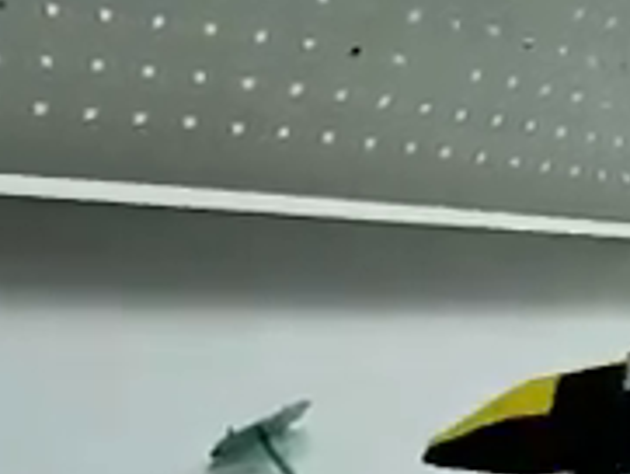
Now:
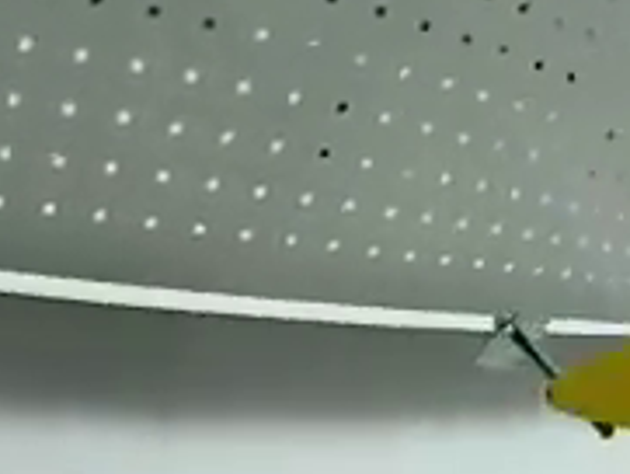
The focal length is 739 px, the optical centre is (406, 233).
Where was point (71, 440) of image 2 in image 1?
[114, 329]
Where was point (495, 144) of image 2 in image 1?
[524, 42]
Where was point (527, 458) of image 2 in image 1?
[565, 348]
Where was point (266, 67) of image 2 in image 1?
out of view
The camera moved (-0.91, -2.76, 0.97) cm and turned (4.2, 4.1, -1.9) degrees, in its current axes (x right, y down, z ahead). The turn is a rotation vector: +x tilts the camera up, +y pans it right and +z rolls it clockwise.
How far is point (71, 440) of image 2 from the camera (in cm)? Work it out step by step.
Match in image 1: (114, 329)
Lens distortion: too large to triangulate
Depth ~ 27.5 cm
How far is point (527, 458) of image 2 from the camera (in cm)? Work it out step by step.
Match in image 1: (565, 348)
Lens distortion: too large to triangulate
Depth ~ 38.8 cm
